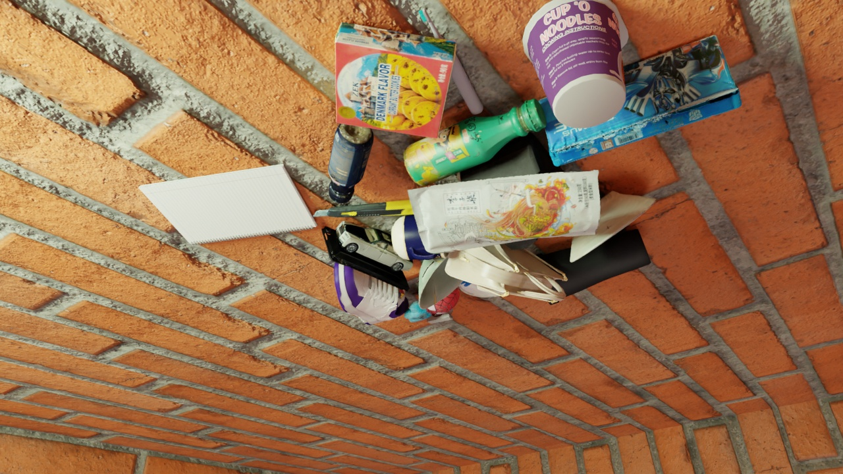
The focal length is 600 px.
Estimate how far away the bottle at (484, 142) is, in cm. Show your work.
Edges: (407, 171), (543, 110)
Real span ≈ 21.5 cm
Span in the image = √((543 - 407)² + (171 - 110)²) = 149 px
Depth = focal length · real span / span in the image = 600 · 21.5 / 149 = 86.6 cm
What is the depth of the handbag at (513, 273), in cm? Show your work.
Edges: (445, 264), (566, 294)
Real span ≈ 22.2 cm
Span in the image = √((566 - 445)² + (294 - 264)²) = 125 px
Depth = focal length · real span / span in the image = 600 · 22.2 / 125 = 106.6 cm
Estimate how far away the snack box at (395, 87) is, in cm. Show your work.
Edges: (335, 72), (448, 90)
Real span ≈ 14.7 cm
Span in the image = √((448 - 335)² + (90 - 72)²) = 114 px
Depth = focal length · real span / span in the image = 600 · 14.7 / 114 = 77.4 cm
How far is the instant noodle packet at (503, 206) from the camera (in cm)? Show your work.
Edges: (415, 220), (599, 198)
Real span ≈ 27.6 cm
Span in the image = √((599 - 415)² + (220 - 198)²) = 185 px
Depth = focal length · real span / span in the image = 600 · 27.6 / 185 = 89.5 cm
